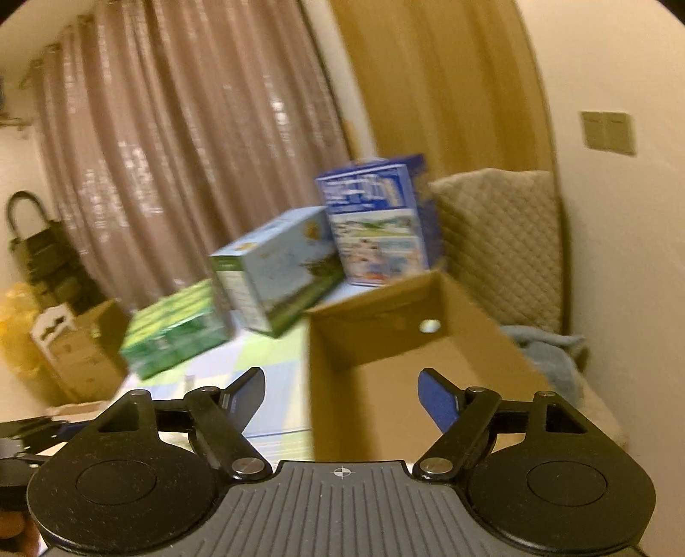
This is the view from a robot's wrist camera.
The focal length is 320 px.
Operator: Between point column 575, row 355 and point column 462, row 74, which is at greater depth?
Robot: It would be point column 575, row 355.
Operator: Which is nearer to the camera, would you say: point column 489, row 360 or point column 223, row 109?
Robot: Going with point column 489, row 360.
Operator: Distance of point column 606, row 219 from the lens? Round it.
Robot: I'd say 56 cm.
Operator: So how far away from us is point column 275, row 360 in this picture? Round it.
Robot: Maybe 62 cm.
